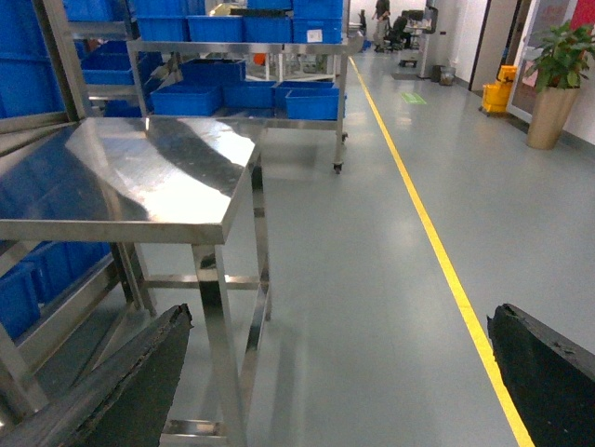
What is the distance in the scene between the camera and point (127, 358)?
76mm

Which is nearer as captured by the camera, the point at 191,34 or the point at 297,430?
the point at 297,430

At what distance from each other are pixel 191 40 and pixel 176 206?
236.0 cm

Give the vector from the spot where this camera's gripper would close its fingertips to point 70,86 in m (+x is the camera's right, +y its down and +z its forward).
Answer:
(-0.657, -0.428, 0.938)

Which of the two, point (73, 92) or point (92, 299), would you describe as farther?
point (92, 299)

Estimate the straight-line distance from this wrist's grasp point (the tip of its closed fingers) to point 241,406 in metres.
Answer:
0.839

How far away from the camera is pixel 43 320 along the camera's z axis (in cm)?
105.0

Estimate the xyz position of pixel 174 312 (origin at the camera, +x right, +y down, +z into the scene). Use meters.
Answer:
(-0.032, 0.020, 0.094)

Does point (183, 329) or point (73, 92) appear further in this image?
point (73, 92)

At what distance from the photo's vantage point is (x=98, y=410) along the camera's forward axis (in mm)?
64

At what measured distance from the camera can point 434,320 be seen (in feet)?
4.875

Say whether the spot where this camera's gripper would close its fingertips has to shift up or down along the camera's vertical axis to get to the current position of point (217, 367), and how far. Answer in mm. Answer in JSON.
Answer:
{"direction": "down", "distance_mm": 246}

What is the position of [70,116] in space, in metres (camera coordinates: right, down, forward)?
(-0.670, -0.330, 1.074)

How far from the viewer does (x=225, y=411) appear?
82.7 centimetres

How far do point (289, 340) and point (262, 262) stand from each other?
0.320 metres

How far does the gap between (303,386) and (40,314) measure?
814 mm

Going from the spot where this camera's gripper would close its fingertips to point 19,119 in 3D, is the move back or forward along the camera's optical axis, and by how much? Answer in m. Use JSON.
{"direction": "forward", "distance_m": 0.823}

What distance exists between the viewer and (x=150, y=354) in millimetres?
78

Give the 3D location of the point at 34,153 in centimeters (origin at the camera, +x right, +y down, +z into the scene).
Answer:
(-60.9, -17.8, 84.8)

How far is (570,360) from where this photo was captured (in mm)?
78

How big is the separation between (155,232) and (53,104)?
0.798 meters

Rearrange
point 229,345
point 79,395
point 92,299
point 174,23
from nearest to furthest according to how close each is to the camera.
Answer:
point 79,395 → point 229,345 → point 92,299 → point 174,23

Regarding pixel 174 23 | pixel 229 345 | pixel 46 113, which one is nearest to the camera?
pixel 229 345

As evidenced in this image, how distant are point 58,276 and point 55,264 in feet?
0.145

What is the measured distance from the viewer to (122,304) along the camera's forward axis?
1.537m

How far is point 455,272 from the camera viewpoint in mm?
1767
